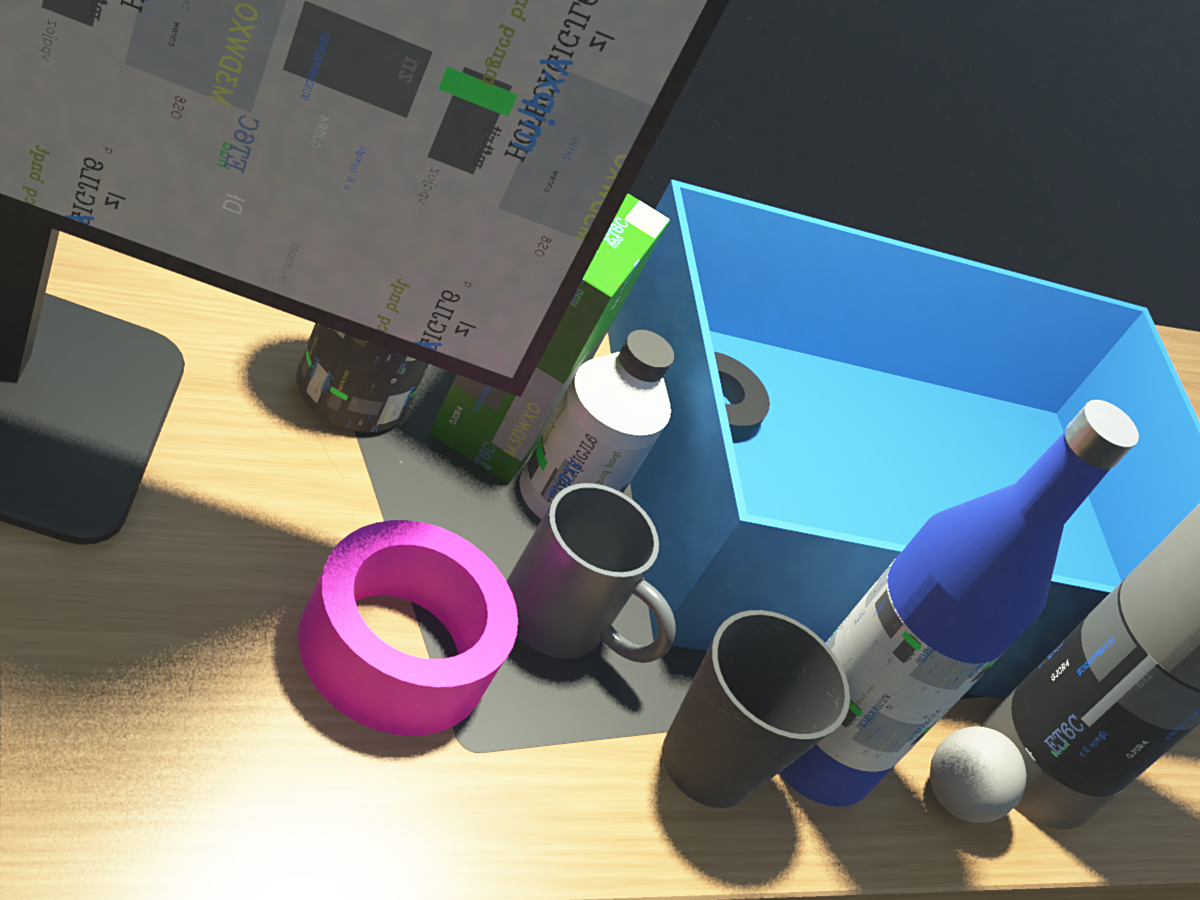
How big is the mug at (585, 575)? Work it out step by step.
Real size ≈ 9.4 cm
Endpoints: (569, 487), (598, 644)
Size in the image = √((598 − 569)² + (644 − 487)²) = 160 px
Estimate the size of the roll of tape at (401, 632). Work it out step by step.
Real size ≈ 11.9 cm
Endpoints: (350, 718), (459, 537)
Size in the image = √((459 − 350)² + (718 − 537)²) = 211 px
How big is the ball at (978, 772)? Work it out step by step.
Real size ≈ 5.5 cm
Endpoints: (978, 727), (978, 822)
Size in the image = 822 − 727 = 95 px
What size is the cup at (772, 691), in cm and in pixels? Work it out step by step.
Real size ≈ 11.4 cm
Endpoints: (715, 807), (804, 626)
Size in the image = √((804 − 715)² + (807 − 626)²) = 202 px
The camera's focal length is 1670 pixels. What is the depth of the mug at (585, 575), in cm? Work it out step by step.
Distance = focal length × real size ÷ size in the image = 1670 × 9.4 ÷ 160 = 98.1 cm
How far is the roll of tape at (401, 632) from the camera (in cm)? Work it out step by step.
Distance = focal length × real size ÷ size in the image = 1670 × 11.9 ÷ 211 = 94.2 cm
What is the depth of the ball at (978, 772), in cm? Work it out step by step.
Distance = focal length × real size ÷ size in the image = 1670 × 5.5 ÷ 95 = 96.7 cm
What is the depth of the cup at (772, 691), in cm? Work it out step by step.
Distance = focal length × real size ÷ size in the image = 1670 × 11.4 ÷ 202 = 94.2 cm
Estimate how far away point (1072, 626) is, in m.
1.05
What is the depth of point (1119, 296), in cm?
319.4
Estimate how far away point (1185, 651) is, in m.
0.93
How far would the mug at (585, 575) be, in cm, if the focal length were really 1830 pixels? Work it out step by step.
Distance = focal length × real size ÷ size in the image = 1830 × 9.4 ÷ 160 = 107.5 cm
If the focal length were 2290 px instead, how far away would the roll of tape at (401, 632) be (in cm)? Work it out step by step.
Distance = focal length × real size ÷ size in the image = 2290 × 11.9 ÷ 211 = 129.2 cm
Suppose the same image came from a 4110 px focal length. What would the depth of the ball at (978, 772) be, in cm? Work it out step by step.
Distance = focal length × real size ÷ size in the image = 4110 × 5.5 ÷ 95 = 237.9 cm
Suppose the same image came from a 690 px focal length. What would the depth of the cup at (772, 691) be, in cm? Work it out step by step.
Distance = focal length × real size ÷ size in the image = 690 × 11.4 ÷ 202 = 38.9 cm
